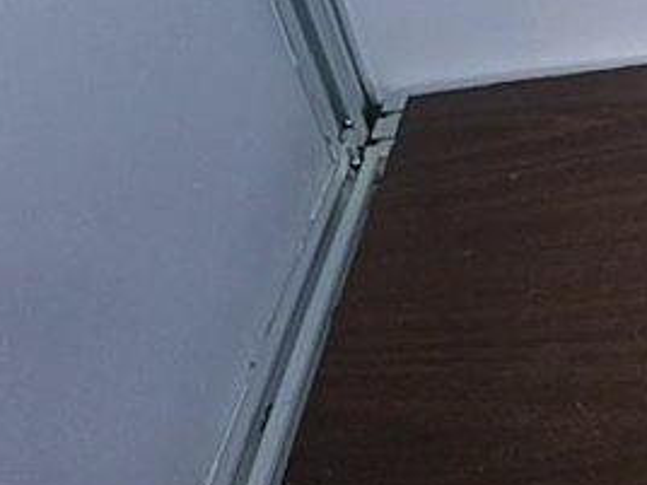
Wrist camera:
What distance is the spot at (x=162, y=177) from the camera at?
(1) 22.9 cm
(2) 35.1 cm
2
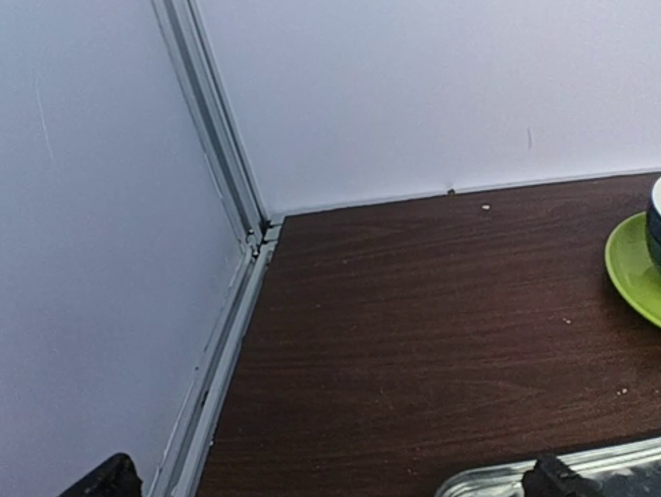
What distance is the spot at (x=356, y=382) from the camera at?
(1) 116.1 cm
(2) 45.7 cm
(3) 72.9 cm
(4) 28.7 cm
4
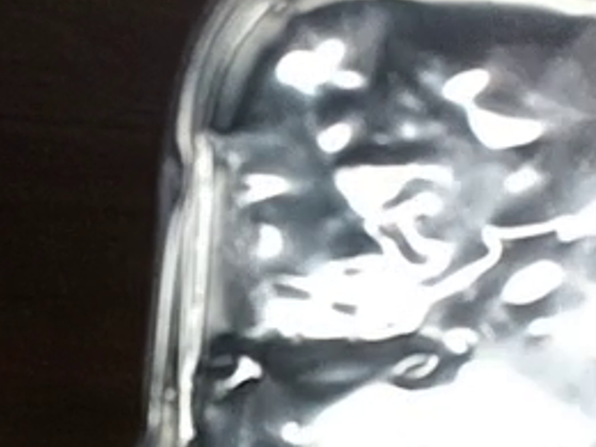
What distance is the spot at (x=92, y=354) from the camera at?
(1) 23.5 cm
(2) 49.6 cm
1
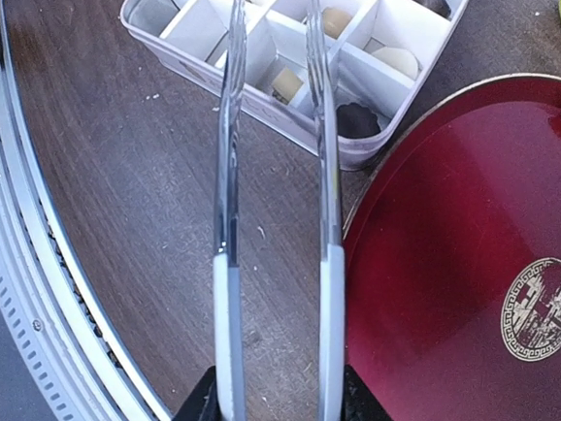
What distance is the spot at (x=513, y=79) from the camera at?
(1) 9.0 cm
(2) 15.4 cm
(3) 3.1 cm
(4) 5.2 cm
2
